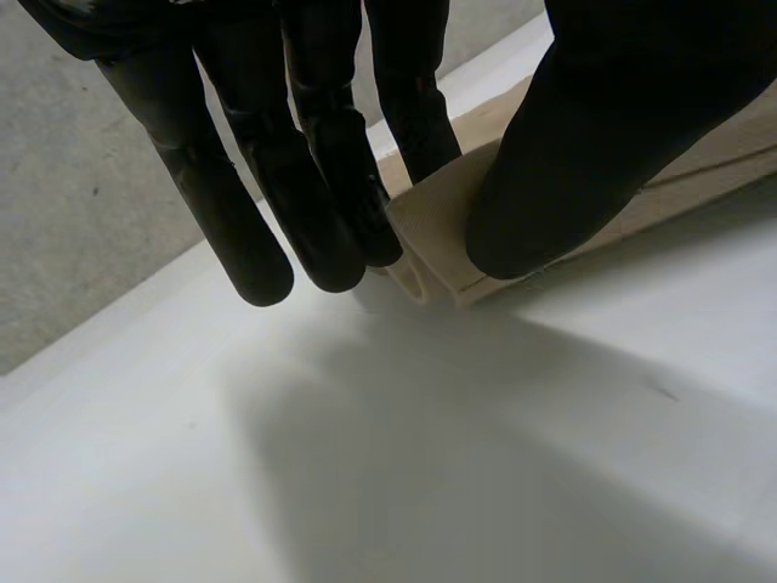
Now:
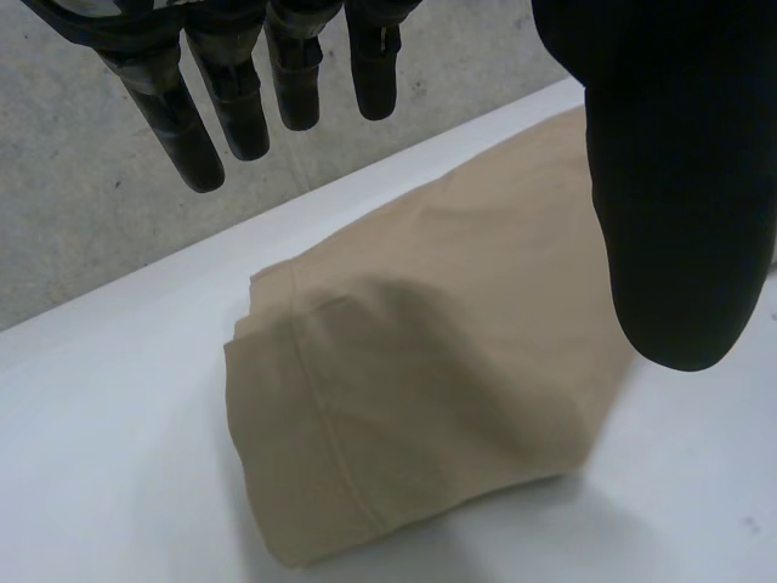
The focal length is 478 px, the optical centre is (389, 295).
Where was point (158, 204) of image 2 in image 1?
[145, 207]
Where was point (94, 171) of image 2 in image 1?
[65, 180]
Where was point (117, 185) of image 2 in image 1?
[94, 192]
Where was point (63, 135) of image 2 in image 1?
[21, 142]
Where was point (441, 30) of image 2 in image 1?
out of view
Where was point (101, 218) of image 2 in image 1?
[83, 232]
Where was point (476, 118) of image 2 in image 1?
[468, 61]
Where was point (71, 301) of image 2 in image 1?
[66, 335]
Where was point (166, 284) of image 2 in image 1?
[174, 290]
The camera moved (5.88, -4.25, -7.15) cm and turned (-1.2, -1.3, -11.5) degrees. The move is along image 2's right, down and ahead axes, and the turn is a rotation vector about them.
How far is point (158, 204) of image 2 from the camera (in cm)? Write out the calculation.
In image 1: (145, 207)
Lens distortion: small
With the camera's turn undone = (145, 207) rotated by (1.2, 1.3, 11.5) degrees = (180, 152)
Shift in y = 152 - 204 = -52 px
Pixels from centre = 152 - 295 = -143 px
Depth = (focal length · move down - pixels from centre · move ahead) / shift = (478 · (-4.25) - (-143) · (-7.15)) / (-52) = (-2031.5 - 1022.45) / (-52) = -3053.95 / (-52) = 58.7 cm
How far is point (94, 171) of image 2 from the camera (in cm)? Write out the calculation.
In image 1: (65, 180)
Lens distortion: small
With the camera's turn undone = (65, 180) rotated by (1.2, 1.3, 11.5) degrees = (108, 110)
Shift in y = 110 - 171 = -61 px
Pixels from centre = 110 - 295 = -185 px
Depth = (focal length · move down - pixels from centre · move ahead) / shift = (478 · (-4.25) - (-185) · (-7.15)) / (-61) = (-2031.5 - 1322.75) / (-61) = -3354.25 / (-61) = 55.0 cm
